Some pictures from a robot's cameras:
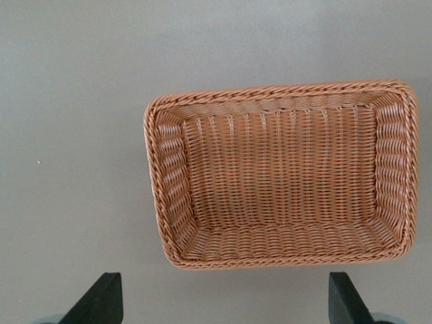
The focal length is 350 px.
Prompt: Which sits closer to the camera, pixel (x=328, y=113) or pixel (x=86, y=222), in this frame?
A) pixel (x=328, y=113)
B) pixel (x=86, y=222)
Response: A)

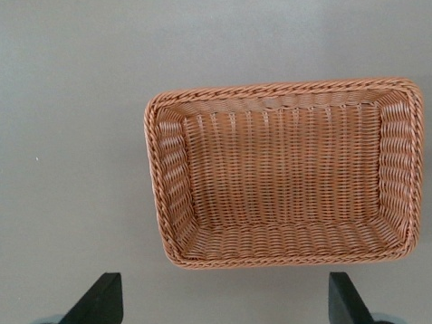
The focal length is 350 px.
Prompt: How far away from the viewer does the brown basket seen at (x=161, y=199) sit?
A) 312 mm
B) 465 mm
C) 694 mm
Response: B)

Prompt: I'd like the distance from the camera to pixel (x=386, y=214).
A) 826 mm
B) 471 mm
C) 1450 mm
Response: B)

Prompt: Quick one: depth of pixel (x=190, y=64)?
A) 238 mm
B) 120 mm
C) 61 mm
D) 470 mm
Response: D)

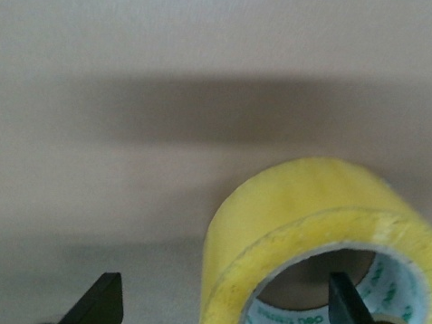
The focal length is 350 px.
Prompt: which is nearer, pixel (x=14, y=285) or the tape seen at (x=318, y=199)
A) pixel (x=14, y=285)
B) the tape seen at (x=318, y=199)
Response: B)

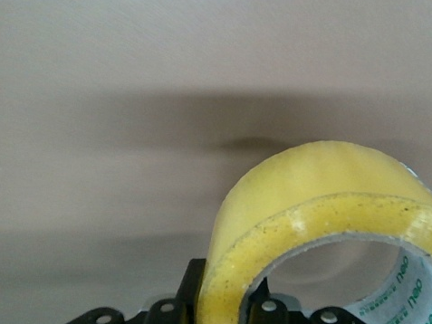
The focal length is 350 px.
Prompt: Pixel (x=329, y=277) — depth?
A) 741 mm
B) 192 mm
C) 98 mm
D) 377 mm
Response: B)

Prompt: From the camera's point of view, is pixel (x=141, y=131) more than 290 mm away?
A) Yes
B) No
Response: B)

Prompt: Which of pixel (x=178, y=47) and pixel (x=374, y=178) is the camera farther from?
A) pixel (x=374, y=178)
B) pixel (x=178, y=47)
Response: B)

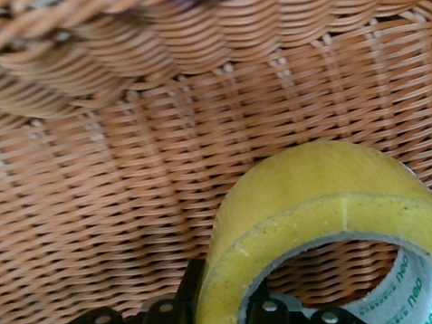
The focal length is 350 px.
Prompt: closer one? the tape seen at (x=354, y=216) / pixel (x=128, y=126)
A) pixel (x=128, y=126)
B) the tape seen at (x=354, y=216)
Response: B)

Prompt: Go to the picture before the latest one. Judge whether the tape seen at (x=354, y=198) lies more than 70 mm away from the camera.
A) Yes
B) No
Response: A)

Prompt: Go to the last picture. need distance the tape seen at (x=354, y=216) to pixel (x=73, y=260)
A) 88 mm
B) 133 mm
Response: B)

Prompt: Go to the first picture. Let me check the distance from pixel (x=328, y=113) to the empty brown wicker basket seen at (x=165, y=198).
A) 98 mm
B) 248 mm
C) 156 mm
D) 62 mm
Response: B)

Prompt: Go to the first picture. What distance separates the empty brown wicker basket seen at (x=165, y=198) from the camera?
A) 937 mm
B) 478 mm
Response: B)

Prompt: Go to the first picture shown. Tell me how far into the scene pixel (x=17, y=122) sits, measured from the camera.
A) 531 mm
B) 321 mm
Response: A)

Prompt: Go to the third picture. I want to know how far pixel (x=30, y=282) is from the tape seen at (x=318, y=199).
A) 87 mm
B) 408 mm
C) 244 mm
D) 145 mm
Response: D)

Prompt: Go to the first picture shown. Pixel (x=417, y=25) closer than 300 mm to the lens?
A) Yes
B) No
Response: B)

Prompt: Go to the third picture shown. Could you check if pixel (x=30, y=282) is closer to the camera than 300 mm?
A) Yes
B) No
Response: A)

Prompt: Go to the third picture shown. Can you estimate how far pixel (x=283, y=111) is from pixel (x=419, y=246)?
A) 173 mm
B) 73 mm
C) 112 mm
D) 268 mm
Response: B)

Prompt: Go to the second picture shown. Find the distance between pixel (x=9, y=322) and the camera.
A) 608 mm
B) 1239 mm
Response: A)

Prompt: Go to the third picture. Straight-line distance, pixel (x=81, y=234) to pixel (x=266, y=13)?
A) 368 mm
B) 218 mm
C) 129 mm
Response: C)

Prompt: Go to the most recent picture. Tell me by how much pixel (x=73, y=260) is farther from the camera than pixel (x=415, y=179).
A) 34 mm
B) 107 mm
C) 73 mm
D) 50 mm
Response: D)

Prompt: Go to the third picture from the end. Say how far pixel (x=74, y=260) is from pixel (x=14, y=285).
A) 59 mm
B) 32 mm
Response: B)

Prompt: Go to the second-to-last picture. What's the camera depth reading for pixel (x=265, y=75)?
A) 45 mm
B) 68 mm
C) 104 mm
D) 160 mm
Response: D)

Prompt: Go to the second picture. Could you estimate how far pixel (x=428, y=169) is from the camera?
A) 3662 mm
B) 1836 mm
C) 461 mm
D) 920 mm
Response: C)

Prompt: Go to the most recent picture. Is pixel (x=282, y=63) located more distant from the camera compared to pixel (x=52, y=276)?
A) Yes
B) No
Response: B)

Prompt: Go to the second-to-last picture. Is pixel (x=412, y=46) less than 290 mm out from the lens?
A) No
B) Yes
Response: B)

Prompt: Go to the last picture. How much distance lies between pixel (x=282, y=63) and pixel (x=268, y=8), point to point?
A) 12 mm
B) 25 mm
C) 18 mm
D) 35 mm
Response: D)

